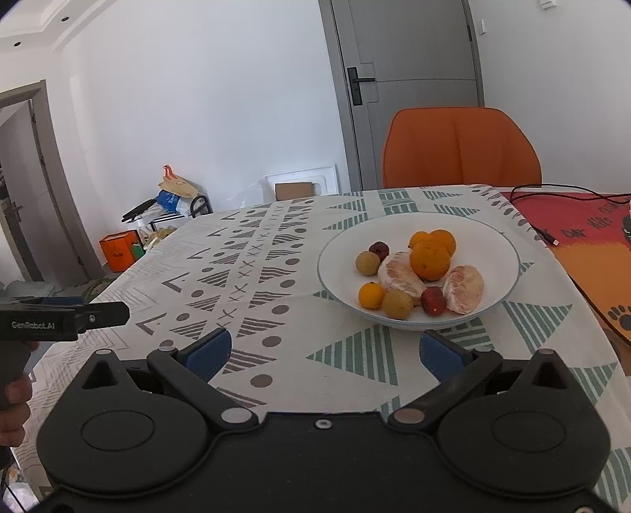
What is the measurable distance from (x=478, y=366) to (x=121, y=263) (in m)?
2.825

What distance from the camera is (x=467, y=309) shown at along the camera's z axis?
235 millimetres

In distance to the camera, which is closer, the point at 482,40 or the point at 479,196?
the point at 479,196

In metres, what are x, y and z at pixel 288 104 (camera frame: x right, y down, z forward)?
(-0.209, -0.935, 1.583)

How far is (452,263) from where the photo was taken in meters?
0.308

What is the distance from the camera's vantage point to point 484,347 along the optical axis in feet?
0.693

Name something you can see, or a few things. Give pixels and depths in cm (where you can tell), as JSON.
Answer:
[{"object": "white plate", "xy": [493, 245], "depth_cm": 28.3}, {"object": "orange chair", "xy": [462, 150], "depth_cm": 74.8}, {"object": "red-orange mat", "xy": [584, 233]}]

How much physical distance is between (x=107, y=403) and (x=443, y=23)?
6.417 ft

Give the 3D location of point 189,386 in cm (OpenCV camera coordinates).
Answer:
(-3.4, 3.2, 6.4)

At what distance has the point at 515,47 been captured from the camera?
0.836 meters

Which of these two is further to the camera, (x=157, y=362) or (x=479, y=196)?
(x=479, y=196)

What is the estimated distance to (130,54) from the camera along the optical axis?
1.408 m

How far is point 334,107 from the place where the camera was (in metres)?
1.564

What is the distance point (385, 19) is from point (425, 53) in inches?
12.16

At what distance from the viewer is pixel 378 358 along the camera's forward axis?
228mm

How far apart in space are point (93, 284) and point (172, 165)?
1.462 m

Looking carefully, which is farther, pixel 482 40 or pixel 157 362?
pixel 482 40

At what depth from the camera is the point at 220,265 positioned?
0.404 m
